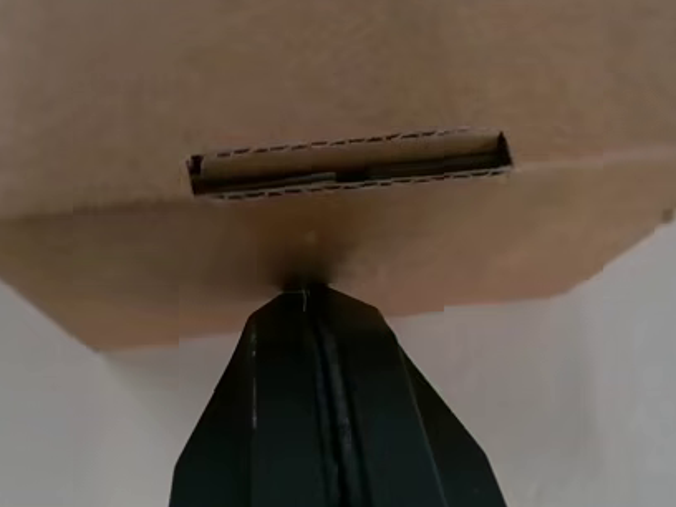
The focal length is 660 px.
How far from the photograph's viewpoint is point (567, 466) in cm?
12.5

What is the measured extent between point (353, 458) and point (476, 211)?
3.9 centimetres

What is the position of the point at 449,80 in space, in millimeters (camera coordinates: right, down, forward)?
(13, -21, 79)

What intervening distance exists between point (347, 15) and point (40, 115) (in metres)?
0.039

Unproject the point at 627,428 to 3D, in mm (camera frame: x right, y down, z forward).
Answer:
(54, 33, 128)

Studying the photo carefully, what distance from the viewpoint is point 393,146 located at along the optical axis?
7.6 centimetres

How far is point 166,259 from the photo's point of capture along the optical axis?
0.085 metres

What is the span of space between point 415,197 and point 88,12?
1.83 inches

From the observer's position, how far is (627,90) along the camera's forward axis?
8.2 cm

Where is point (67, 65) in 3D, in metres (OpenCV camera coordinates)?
(-0.033, -0.023, 0.076)

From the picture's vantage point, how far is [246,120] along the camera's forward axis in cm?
7.5

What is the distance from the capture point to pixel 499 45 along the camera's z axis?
0.269 feet

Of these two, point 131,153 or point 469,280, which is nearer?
point 131,153

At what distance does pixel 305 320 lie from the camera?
0.078 m

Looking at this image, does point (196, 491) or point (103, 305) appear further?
point (103, 305)

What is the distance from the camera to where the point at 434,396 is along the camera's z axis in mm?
69

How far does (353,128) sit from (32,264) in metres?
0.043

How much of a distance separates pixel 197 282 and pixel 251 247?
0.039 ft

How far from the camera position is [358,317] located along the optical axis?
0.252 ft

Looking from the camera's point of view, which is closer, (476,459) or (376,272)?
(476,459)
